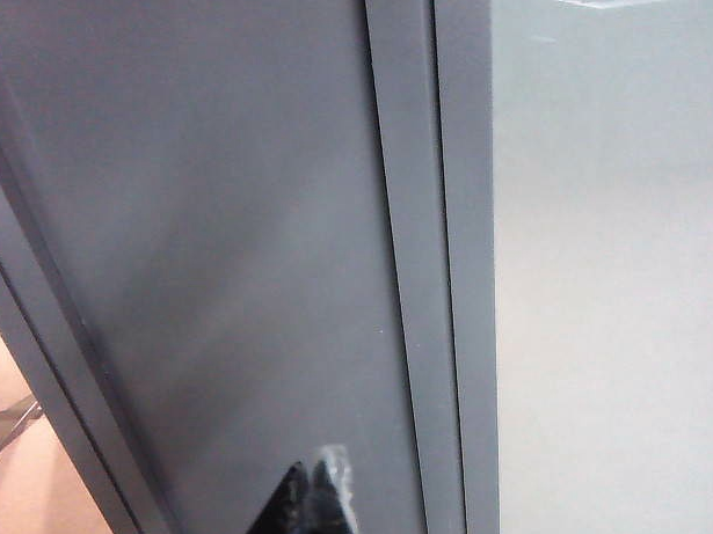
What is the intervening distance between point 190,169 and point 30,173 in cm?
8.7

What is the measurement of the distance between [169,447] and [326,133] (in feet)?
0.875

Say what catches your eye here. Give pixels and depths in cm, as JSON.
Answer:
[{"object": "grey vertical frame post", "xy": [430, 257], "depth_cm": 30.0}, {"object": "dark grey panel", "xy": [217, 257], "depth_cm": 31.3}]

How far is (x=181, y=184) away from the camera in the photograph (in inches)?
11.47

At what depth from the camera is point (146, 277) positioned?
32.3 centimetres

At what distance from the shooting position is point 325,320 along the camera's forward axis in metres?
0.330

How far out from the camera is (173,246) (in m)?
0.311

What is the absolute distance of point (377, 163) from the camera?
0.913 ft

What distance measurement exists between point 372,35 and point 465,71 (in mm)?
46

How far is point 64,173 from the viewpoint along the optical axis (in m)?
0.290

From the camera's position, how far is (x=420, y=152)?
0.270 metres

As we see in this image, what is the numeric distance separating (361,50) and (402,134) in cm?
4.5

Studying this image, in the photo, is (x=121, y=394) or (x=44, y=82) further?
(x=121, y=394)

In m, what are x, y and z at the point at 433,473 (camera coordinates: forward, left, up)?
(0.388, -0.056, -0.152)

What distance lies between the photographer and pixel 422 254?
0.299 m

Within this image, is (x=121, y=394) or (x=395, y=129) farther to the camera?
(x=121, y=394)

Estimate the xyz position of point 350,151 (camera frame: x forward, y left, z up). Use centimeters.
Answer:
(27.6, 0.3, 6.1)
